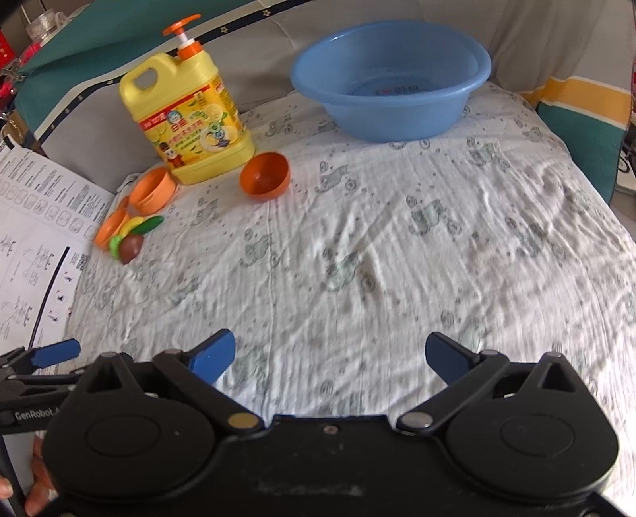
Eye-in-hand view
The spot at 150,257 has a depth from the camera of 38.3cm.
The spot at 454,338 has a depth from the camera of 21.4cm.
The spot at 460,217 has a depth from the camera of 27.3cm.
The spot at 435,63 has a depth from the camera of 37.7cm.
